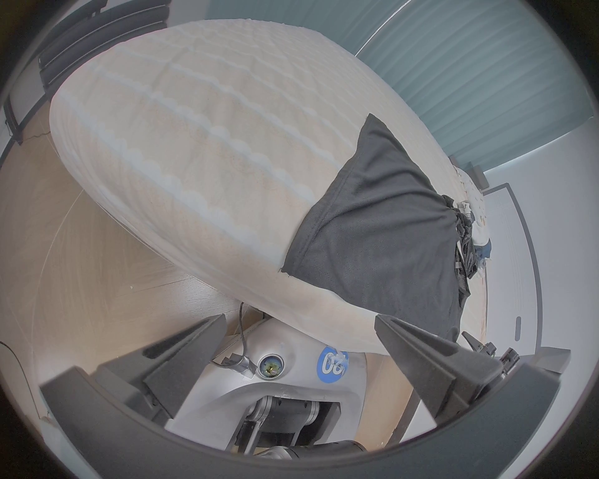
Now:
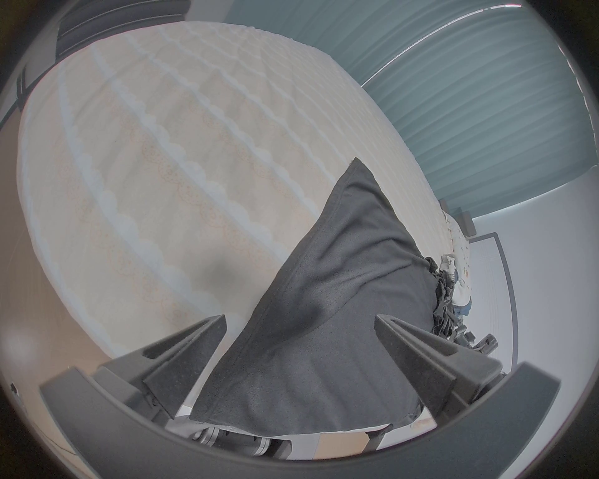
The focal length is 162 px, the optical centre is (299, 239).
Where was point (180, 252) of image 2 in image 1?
[282, 161]
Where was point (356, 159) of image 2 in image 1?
[370, 114]
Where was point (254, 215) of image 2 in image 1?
[319, 145]
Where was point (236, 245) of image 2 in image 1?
[314, 160]
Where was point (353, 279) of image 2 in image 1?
[389, 191]
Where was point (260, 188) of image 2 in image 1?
[316, 130]
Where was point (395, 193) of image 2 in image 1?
[405, 143]
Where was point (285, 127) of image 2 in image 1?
[316, 94]
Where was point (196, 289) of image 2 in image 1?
[297, 182]
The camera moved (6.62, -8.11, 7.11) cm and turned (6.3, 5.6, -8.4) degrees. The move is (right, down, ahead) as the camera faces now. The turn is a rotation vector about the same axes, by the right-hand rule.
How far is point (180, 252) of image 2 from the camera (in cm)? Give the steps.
Same point in image 1: (282, 161)
Lens distortion: too large to triangulate
Depth ≈ 10.6 cm
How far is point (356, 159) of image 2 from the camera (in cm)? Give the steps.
Same point in image 1: (370, 114)
Lens distortion: too large to triangulate
Depth ≈ 28.2 cm
